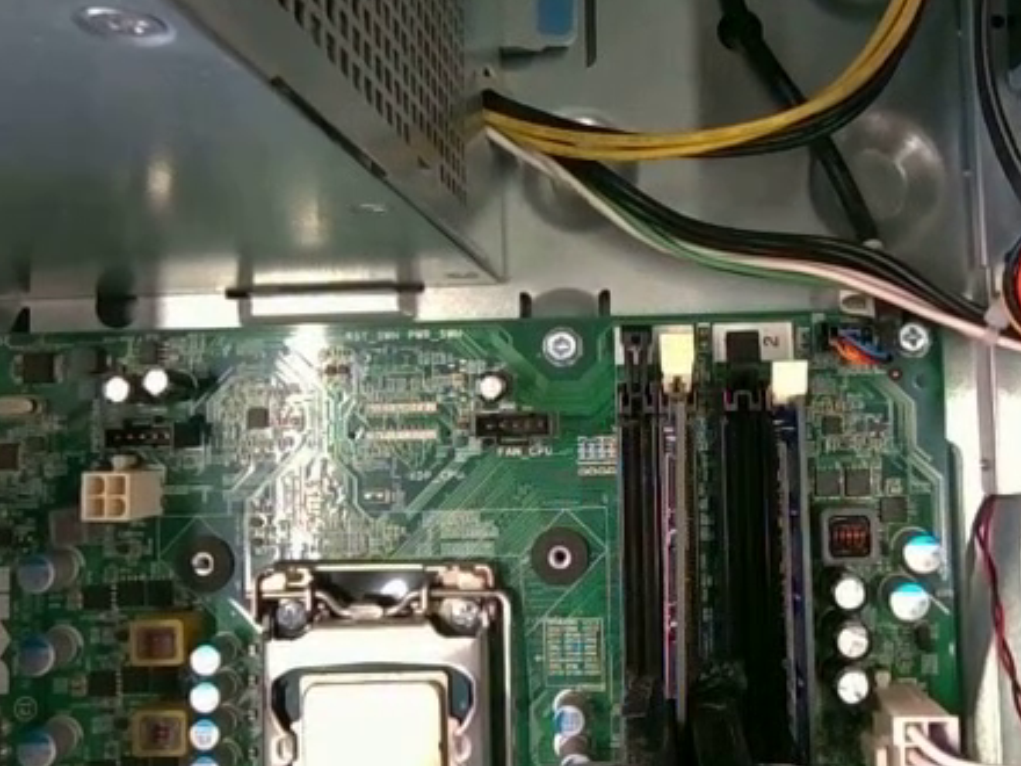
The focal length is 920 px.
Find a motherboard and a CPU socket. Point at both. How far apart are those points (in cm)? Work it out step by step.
Motherboard: at (230, 590), depth ≈ 19.1 cm
CPU socket: at (384, 653), depth ≈ 18.4 cm
Difference across the image ≈ 3.6 cm
Depth difference = 19.1 - 18.4 = 0.7 cm
Straight-line distance = √(difference across the image² + depth difference²) = √(3.6² + 0.7²) = 3.7 cm
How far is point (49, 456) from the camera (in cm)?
19.5
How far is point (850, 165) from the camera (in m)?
0.204
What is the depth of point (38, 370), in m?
0.196
